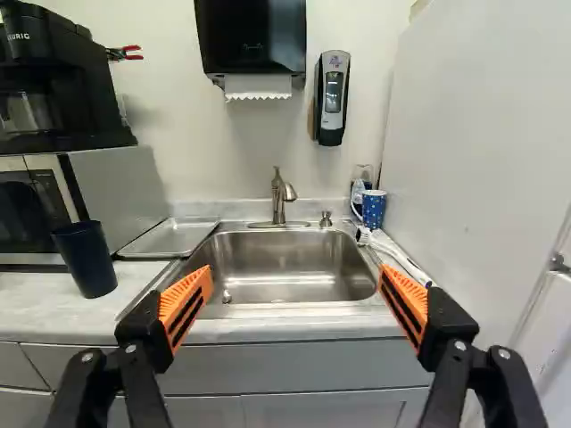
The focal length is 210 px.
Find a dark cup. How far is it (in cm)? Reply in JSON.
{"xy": [80, 241], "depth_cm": 44.4}
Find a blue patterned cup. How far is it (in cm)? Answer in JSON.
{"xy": [373, 198], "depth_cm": 77.9}
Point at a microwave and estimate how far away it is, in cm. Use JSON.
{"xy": [111, 186], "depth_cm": 61.7}
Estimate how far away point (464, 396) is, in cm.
8.3
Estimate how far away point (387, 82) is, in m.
0.783
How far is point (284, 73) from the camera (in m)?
0.611
